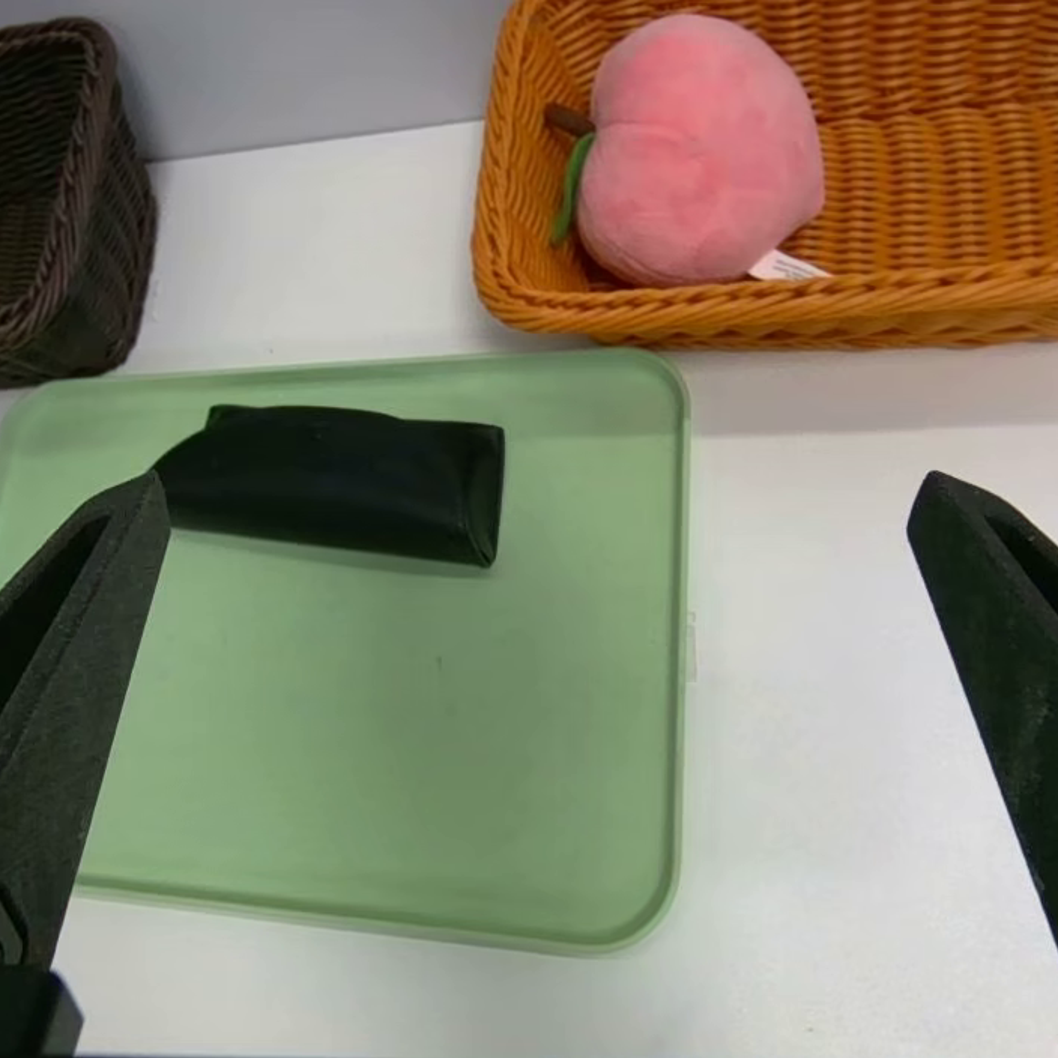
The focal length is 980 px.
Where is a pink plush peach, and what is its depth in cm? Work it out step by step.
Pixel: (701, 190)
Endpoints: (591, 149), (819, 149)
Size in the image = 819 − 591 = 228 px
Real size ≈ 10.0 cm
Depth = focal length × real size ÷ size in the image = 980 × 10.0 ÷ 228 = 43.0 cm
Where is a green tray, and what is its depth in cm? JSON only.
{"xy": [392, 756], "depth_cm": 43.2}
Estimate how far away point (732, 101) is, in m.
0.40
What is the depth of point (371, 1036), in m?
0.39
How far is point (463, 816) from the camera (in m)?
0.41
